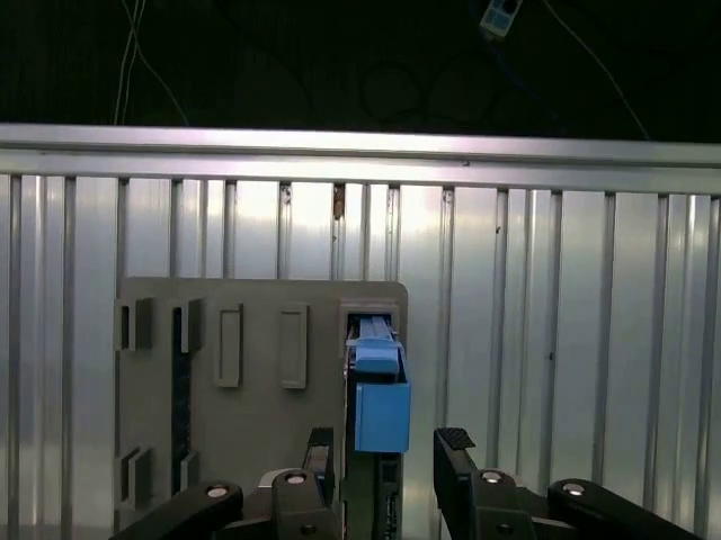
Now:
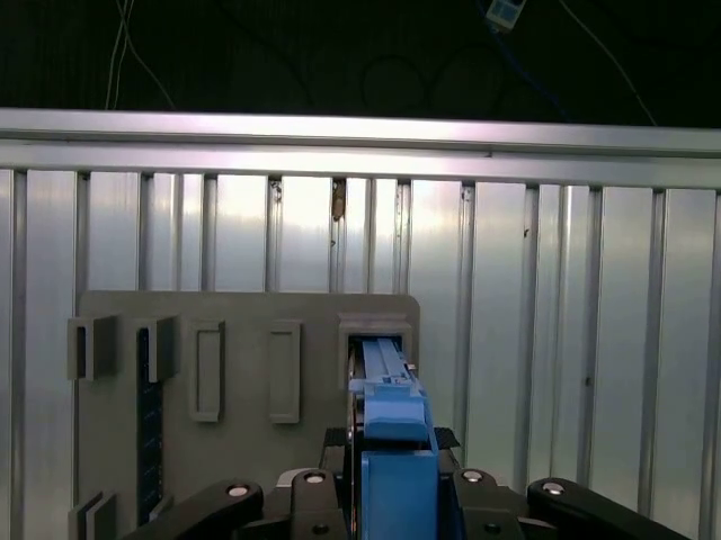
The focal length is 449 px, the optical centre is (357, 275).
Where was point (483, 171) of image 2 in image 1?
[461, 177]
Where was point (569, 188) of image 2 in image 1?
[534, 192]
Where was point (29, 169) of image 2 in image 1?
[78, 175]
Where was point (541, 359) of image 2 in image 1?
[510, 337]
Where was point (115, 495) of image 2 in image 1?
[150, 449]
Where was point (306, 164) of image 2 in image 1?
[311, 172]
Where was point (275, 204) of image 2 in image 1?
[285, 205]
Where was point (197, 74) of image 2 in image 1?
[204, 80]
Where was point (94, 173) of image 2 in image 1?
[132, 179]
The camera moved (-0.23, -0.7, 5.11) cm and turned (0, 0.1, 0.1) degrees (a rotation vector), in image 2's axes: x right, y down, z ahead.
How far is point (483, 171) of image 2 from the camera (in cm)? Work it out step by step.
Same point in image 1: (461, 177)
Lens distortion: small
Without the rotation = (461, 177) rotated by (0, -0.1, -0.1) degrees = (460, 177)
Disparity in x = 460 − 483 = -23 px
Pixels from centre = 460 − 357 = 103 px
Depth = (focal length × move right − pixels from centre × move ahead) / disparity = (449 × (-0.23) − 103 × 5.11) / (-23) = (-103.27 − 526.33) / (-23) = -629.6 / (-23) = 27.4 cm
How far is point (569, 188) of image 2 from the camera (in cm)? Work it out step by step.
Same point in image 1: (534, 192)
Lens distortion: small
Without the rotation = (534, 192) rotated by (0, -0.1, -0.1) degrees = (533, 192)
Disparity in x = 533 − 569 = -36 px
Pixels from centre = 533 − 357 = 176 px
Depth = (focal length × move right − pixels from centre × move ahead) / disparity = (449 × (-0.23) − 176 × 5.11) / (-36) = (-103.27 − 899.36) / (-36) = -1002.63 / (-36) = 27.9 cm
